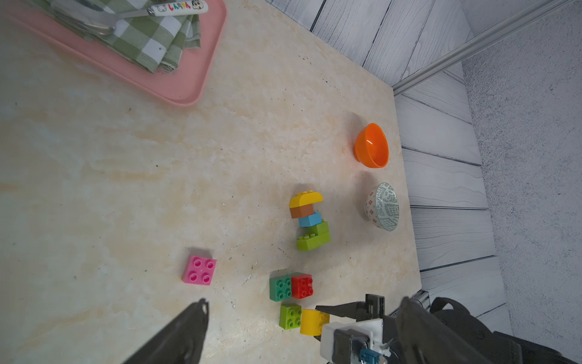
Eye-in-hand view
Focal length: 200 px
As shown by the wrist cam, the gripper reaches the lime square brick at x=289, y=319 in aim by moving down.
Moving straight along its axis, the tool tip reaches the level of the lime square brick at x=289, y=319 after 149 mm.
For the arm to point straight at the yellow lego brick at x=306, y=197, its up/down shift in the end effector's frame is 91 mm down.
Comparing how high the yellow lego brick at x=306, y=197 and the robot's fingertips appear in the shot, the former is higher.
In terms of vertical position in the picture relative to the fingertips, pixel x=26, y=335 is further down.
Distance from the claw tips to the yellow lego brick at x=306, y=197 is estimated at 285 mm.
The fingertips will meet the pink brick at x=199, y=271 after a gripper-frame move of 128 mm to the left, 115 mm down and 129 mm forward.
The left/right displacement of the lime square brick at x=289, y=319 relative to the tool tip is 14 mm to the left.
